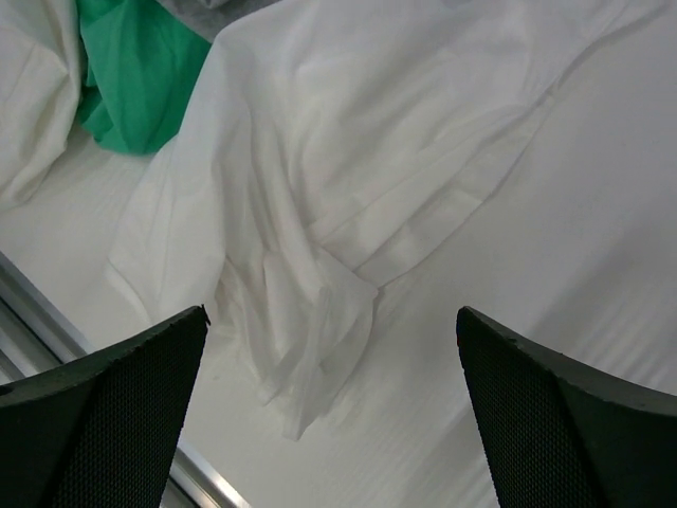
> To get to the grey garment located at column 205, row 20, what vertical direction in the photo does the white garment located at column 351, row 126 need to move in?
up
> Imagine someone sliding the green garment located at column 146, row 58 over to the white garment located at column 351, row 126. Right or left, in the image?
right
> if the grey garment located at column 205, row 20 stays where it is, does the gripper have to go left to line up with it? Answer yes or no.
Yes
